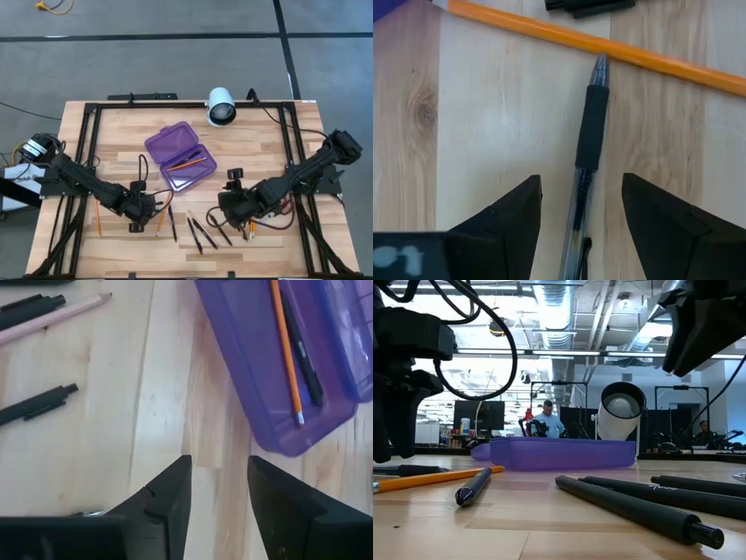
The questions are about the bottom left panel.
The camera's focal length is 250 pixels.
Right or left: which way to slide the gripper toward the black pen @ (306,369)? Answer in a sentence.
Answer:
The side of the gripper that the black pen @ (306,369) is on is the right.
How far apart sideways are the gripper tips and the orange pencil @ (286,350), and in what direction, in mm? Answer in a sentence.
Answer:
The sideways correction needed to align the end effector with the orange pencil @ (286,350) is 92 millimetres right.
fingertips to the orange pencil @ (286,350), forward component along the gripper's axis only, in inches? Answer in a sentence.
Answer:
The remaining forward travel before the fingers are even with the orange pencil @ (286,350) is 8.0 inches.
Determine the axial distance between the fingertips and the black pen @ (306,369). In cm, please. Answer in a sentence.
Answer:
The approach depth from the fingertips to the black pen @ (306,369) is about 20.7 centimetres.
